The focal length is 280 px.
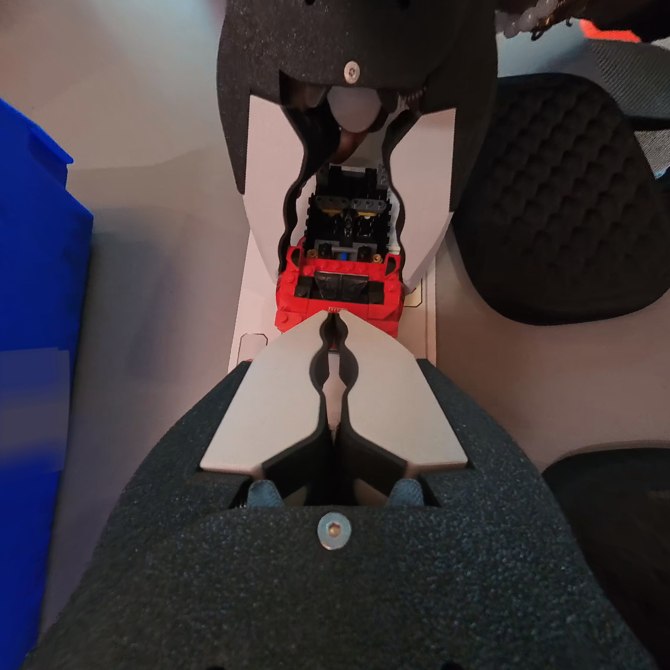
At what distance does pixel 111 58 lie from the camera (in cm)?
23.6

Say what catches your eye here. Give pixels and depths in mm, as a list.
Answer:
- desk (152,188): 206 mm

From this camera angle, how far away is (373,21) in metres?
0.09

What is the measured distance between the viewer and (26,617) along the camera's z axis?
0.14 metres

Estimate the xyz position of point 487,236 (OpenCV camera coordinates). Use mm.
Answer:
(95, -62, 175)

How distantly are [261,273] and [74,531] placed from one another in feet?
0.59

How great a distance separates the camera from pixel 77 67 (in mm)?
234

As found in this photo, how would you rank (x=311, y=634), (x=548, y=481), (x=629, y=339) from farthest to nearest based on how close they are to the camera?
(x=629, y=339)
(x=548, y=481)
(x=311, y=634)

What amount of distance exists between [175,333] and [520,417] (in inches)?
8.59

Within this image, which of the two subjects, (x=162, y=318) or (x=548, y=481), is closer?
(x=548, y=481)

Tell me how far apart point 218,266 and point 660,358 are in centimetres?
28.5

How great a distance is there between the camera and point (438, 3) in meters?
0.09

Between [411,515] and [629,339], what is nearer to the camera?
[411,515]

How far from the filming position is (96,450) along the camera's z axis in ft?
0.54

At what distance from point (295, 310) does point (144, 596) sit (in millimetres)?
119

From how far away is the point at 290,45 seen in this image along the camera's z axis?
3.91 inches

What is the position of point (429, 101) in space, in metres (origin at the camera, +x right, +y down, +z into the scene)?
(0.036, -0.090, 0.108)

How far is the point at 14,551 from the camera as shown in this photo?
0.13 metres
